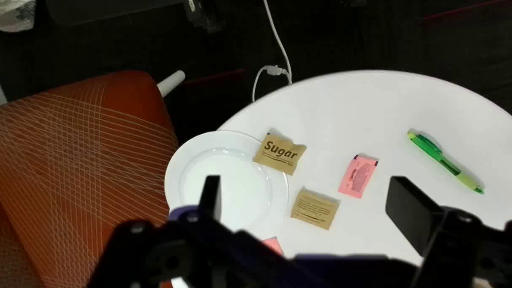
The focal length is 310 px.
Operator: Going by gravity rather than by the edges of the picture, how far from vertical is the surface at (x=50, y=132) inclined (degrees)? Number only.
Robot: 84
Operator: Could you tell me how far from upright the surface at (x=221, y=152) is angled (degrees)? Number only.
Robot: 87
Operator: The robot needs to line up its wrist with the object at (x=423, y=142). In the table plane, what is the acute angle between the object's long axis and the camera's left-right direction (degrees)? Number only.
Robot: 38
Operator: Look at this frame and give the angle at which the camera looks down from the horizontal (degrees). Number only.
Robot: 74
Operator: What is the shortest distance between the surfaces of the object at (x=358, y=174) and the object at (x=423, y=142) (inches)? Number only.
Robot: 2.0
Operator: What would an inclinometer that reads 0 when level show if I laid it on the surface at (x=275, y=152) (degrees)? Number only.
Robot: 4
